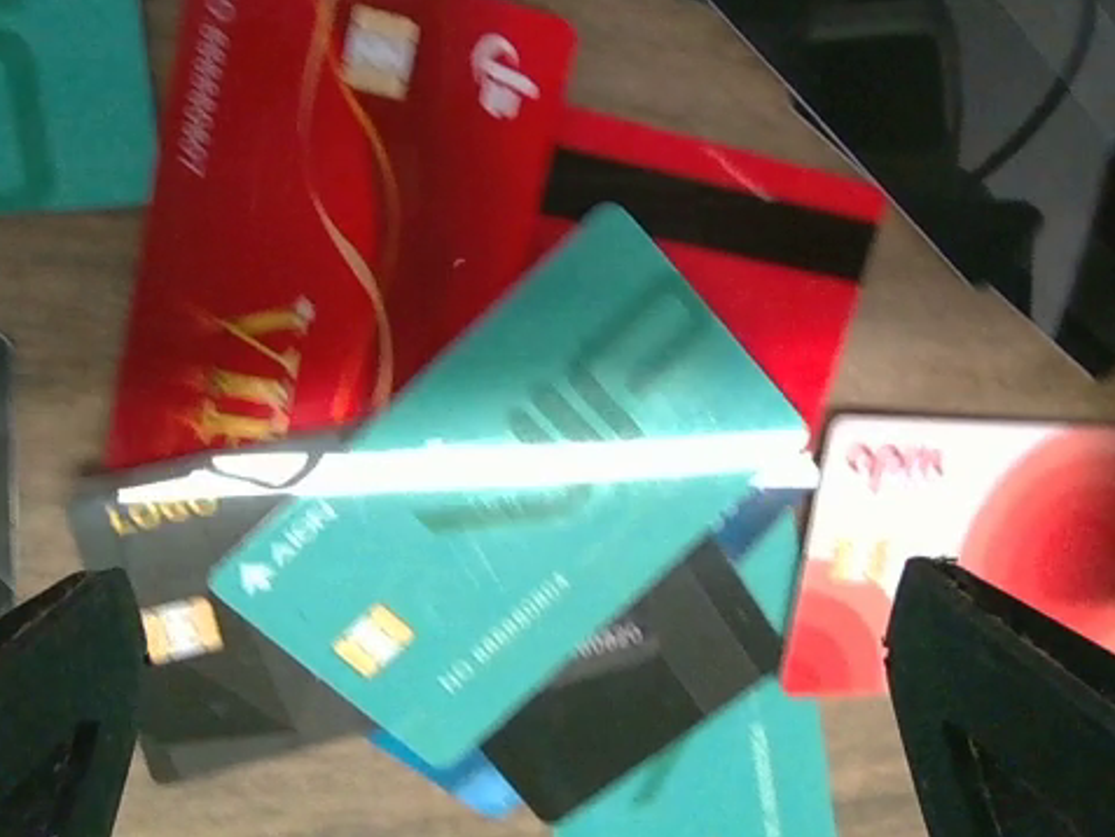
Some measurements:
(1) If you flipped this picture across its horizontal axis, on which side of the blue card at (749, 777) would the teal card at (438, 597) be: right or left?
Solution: left
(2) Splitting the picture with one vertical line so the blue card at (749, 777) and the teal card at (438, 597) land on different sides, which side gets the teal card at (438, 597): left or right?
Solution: left
